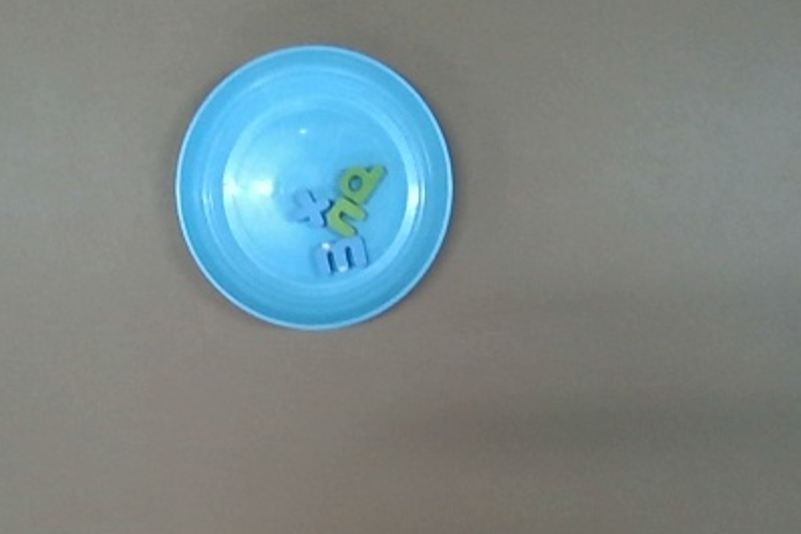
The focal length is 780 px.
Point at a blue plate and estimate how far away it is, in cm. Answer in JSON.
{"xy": [314, 186], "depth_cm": 57.9}
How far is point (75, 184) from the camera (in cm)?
58.6
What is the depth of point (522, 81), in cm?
56.8
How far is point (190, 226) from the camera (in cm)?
57.0
